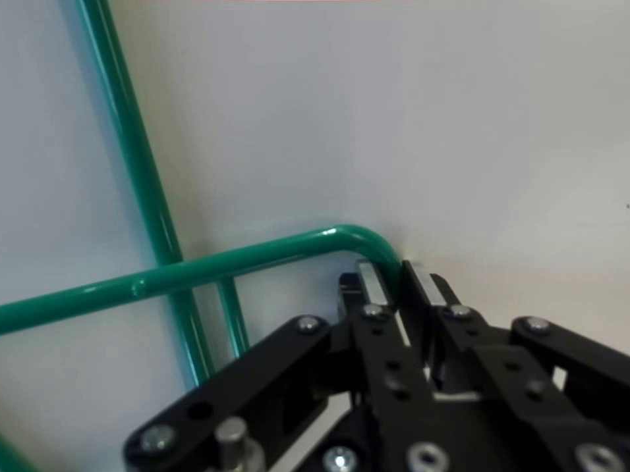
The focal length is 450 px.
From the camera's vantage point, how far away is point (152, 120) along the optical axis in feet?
0.482

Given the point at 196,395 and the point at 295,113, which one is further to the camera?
the point at 295,113

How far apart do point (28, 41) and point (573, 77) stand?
0.602 ft

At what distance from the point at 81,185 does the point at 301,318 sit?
0.088 m

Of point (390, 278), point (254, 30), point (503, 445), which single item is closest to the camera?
point (503, 445)

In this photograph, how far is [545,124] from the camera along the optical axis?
0.167m

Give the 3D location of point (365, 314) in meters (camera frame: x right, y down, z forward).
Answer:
(0.013, 0.021, 0.122)

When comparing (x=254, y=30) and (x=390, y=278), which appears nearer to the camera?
(x=254, y=30)

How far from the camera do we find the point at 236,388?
0.096 meters

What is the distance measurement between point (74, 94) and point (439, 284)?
0.435ft

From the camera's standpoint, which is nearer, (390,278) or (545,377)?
(545,377)

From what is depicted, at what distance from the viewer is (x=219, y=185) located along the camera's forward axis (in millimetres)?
155

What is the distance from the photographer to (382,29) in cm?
15.1

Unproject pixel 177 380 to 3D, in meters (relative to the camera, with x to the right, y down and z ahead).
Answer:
(-0.052, 0.055, 0.169)

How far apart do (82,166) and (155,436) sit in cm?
10.0

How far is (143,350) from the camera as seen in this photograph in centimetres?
16.4

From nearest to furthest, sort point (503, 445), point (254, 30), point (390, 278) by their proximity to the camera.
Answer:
point (503, 445), point (254, 30), point (390, 278)

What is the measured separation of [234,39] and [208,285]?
0.278 feet

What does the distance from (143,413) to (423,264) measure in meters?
0.121

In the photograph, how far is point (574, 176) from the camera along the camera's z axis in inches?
6.84

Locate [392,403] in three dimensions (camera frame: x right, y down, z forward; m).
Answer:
(0.014, 0.031, 0.084)

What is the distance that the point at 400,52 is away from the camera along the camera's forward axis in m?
0.154

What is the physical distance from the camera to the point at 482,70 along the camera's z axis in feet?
0.523
